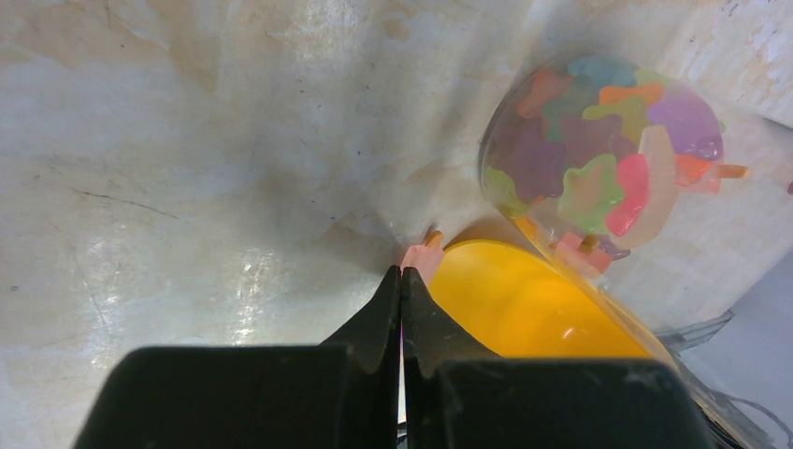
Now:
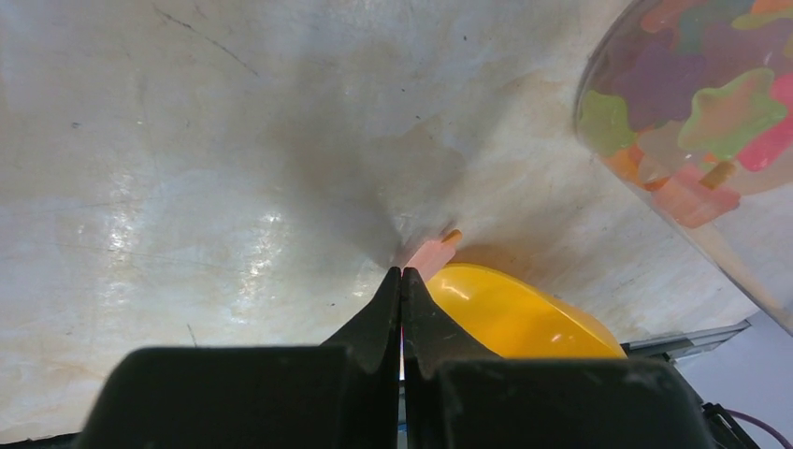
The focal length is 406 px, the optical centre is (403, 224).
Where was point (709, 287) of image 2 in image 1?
[677, 290]
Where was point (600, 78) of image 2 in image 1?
[493, 155]
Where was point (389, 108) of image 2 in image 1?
[303, 217]
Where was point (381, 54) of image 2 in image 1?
[283, 180]
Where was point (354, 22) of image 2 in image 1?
[252, 163]
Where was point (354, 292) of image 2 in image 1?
hidden
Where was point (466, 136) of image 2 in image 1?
[382, 222]
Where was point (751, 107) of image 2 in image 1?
[604, 186]
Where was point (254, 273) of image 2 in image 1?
hidden
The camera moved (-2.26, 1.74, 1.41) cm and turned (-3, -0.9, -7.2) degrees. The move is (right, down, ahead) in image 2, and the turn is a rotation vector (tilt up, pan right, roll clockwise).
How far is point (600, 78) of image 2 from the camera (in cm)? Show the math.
Same point in image 1: (493, 155)
Lens distortion: small
With the camera's turn undone = (493, 155) rotated by (3, 0.9, 7.2) degrees = (510, 145)
Shift in x = 510 - 600 = -90 px
Pixels from centre = 510 - 403 = 107 px
Depth = (focal length * move right - pixels from centre * move ahead) / shift = (406 * (-2.26) - 107 * 1.41) / (-90) = (-917.56 - 150.87) / (-90) = -1068.43 / (-90) = 11.9 cm
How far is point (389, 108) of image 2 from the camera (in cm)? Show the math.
Same point in image 1: (303, 217)
Lens distortion: small
With the camera's turn undone = (303, 217) rotated by (3, 0.9, 7.2) degrees = (312, 184)
Shift in x = 312 - 389 = -77 px
Pixels from centre = 312 - 403 = -91 px
Depth = (focal length * move right - pixels from centre * move ahead) / shift = (406 * (-2.26) - (-91) * 1.41) / (-77) = (-917.56 - (-128.31)) / (-77) = -789.25 / (-77) = 10.2 cm
